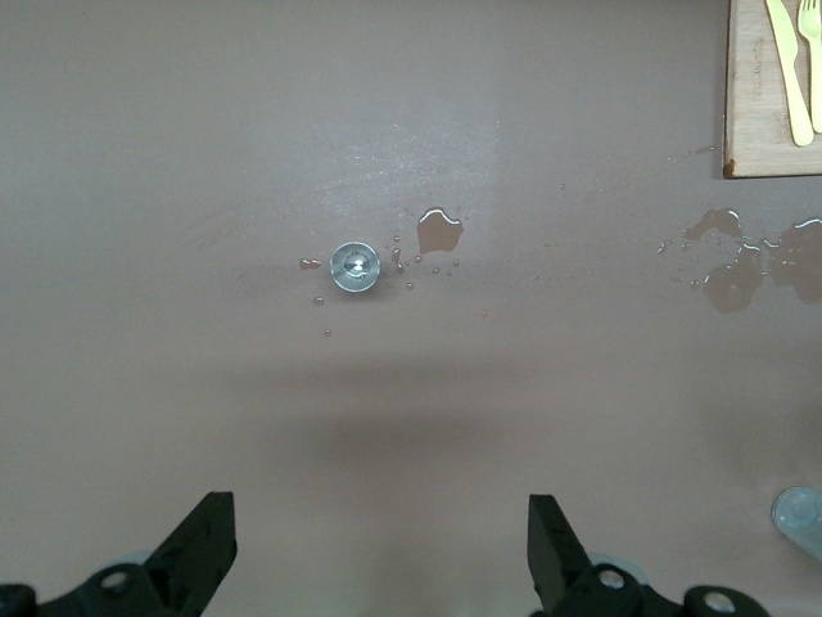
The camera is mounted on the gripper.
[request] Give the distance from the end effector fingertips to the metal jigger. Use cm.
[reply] about 40.0 cm
